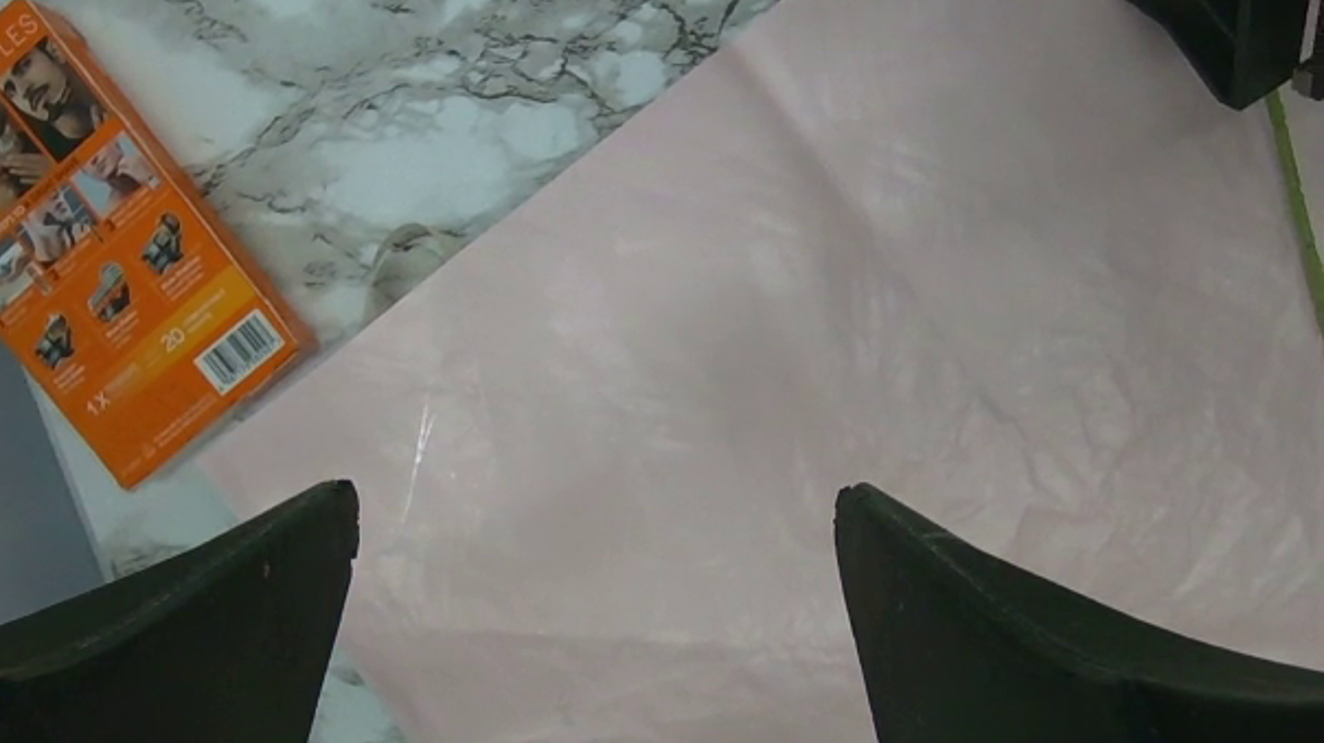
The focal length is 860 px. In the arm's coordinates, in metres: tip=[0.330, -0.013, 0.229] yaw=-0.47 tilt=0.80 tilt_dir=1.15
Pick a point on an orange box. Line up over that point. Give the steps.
Orange box: at (69, 224)
Where the gripper would land: (639, 403)
Gap right in the image ~ -0.227 m
Gap up in the image ~ 0.073 m
Image right, in the arm's axes = (cos(yaw), sin(yaw)) = (cos(-0.47), sin(-0.47)) = (0.892, -0.453)
Image up, in the arm's axes = (-sin(yaw), cos(yaw)) = (0.453, 0.892)
Move = gap right * image right + gap up * image up = -0.227 * (0.892, -0.453) + 0.073 * (0.453, 0.892) = (-0.169, 0.168) m
Goal = tip + move = (0.330, -0.013) + (-0.169, 0.168) = (0.161, 0.155) m
Distance to move = sqrt((-0.169)**2 + 0.168**2) = 0.238 m
Already lined up (within 0.02 m)? 0.238 >= 0.02, so no
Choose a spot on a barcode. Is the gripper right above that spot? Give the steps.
Barcode: at (250, 340)
Where the gripper would land: (639, 403)
Gap right in the image ~ -0.155 m
Gap up in the image ~ 0.027 m
Image right, in the arm's axes = (cos(yaw), sin(yaw)) = (cos(-0.47), sin(-0.47)) = (0.892, -0.453)
Image up, in the arm's axes = (-sin(yaw), cos(yaw)) = (0.453, 0.892)
Move = gap right * image right + gap up * image up = -0.155 * (0.892, -0.453) + 0.027 * (0.453, 0.892) = (-0.126, 0.094) m
Goal = tip + move = (0.330, -0.013) + (-0.126, 0.094) = (0.204, 0.081) m
Distance to move = sqrt((-0.126)**2 + 0.094**2) = 0.157 m
Lined up (within 0.02 m)? 0.157 >= 0.02, so no
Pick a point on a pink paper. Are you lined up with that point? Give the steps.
Pink paper: at (941, 246)
Where the gripper would land: (639, 403)
Gap right in the image ~ 0.122 m
Gap up in the image ~ 0.063 m
Image right, in the arm's axes = (cos(yaw), sin(yaw)) = (cos(-0.47), sin(-0.47)) = (0.892, -0.453)
Image up, in the arm's axes = (-sin(yaw), cos(yaw)) = (0.453, 0.892)
Move = gap right * image right + gap up * image up = 0.122 * (0.892, -0.453) + 0.063 * (0.453, 0.892) = (0.137, 0.001) m
Goal = tip + move = (0.330, -0.013) + (0.137, 0.001) = (0.467, -0.012) m
Distance to move = sqrt(0.137**2 + 0.001**2) = 0.137 m
Lined up (within 0.02 m)? 0.137 >= 0.02, so no
